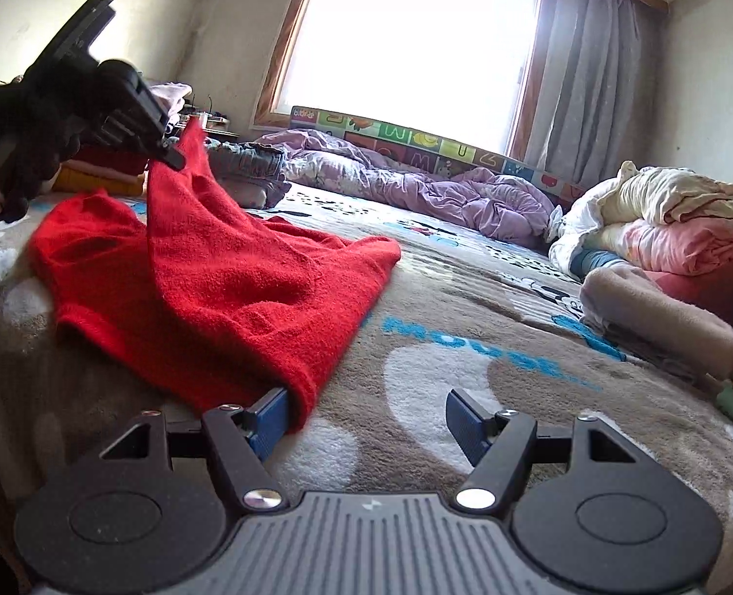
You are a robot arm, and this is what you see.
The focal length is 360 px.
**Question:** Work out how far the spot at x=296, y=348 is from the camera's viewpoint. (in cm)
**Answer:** 16.7 cm

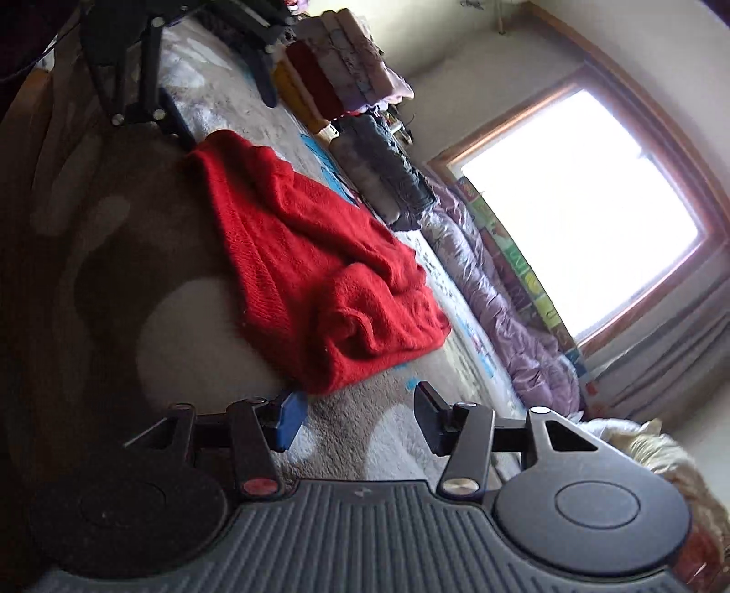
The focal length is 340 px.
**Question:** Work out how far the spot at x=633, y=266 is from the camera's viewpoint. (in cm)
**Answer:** 155.0 cm

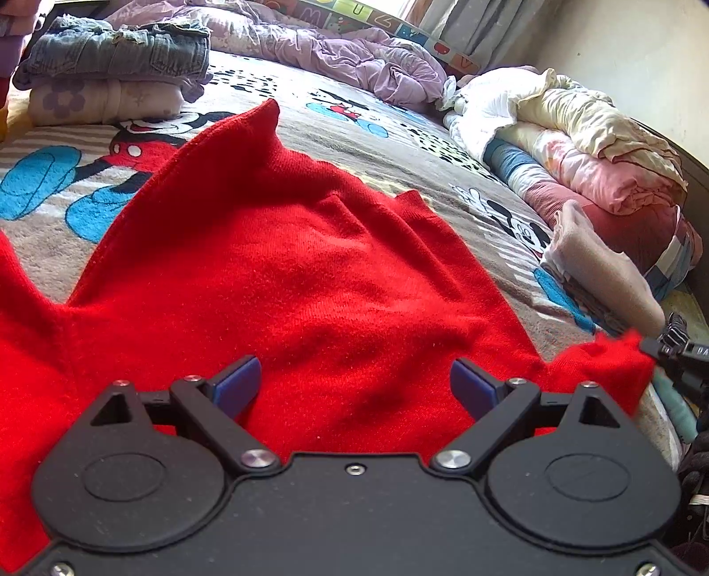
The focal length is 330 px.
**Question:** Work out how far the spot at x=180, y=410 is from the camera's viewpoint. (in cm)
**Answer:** 7.6 cm

